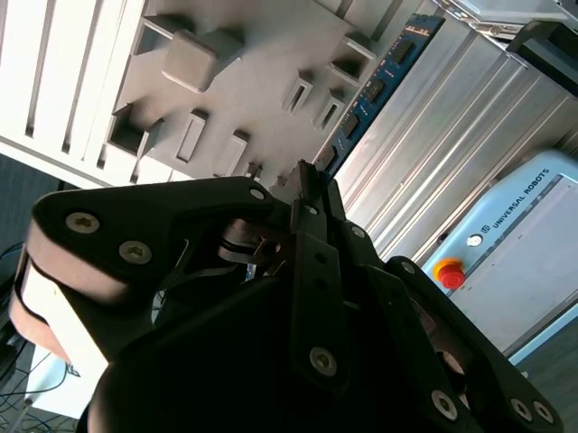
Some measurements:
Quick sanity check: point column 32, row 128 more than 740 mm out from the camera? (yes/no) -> No.
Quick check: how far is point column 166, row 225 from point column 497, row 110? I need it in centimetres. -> 38.8 cm.
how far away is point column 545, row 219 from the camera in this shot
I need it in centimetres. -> 40.1 cm.
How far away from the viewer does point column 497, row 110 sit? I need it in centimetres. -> 36.6 cm.
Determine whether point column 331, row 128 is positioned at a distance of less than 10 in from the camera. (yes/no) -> No.
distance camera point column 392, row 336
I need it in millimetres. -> 81 mm.
